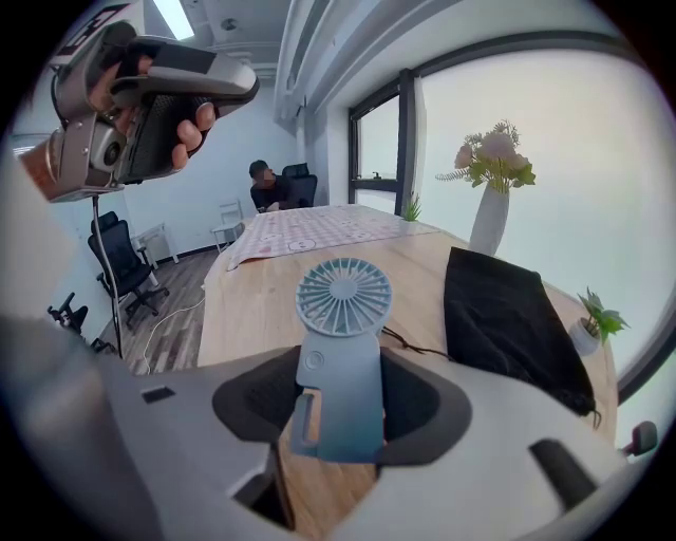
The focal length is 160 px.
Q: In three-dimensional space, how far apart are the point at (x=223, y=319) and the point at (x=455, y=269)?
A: 43.2 centimeters.
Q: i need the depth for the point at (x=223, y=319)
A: 20.4 centimeters.
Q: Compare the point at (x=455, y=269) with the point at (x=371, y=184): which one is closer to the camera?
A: The point at (x=455, y=269).
